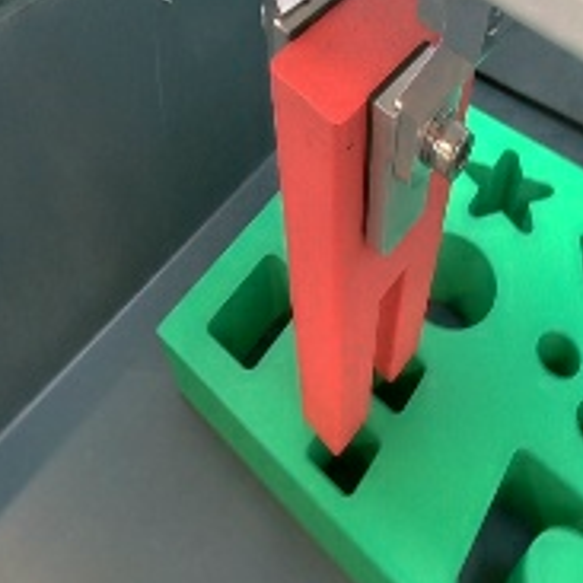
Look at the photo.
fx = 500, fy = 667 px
What is the depth value of the surface at (415, 578)?
Options: 0.431 m | 0.200 m
0.200 m
Relative to the camera, is the surface at (310, 199) farther off than the surface at (390, 269)?
Options: Yes | No
No
the depth at the surface at (259, 301)?
Options: 0.300 m | 0.646 m | 1.392 m
0.300 m
Work out how far the surface at (39, 1) is from the camera's viewpoint.
Options: 0.482 m | 1.643 m | 0.890 m | 0.261 m
0.261 m
Which is more close to camera, the surface at (230, 533) or the surface at (504, 425)?
Options: the surface at (504, 425) | the surface at (230, 533)
the surface at (504, 425)
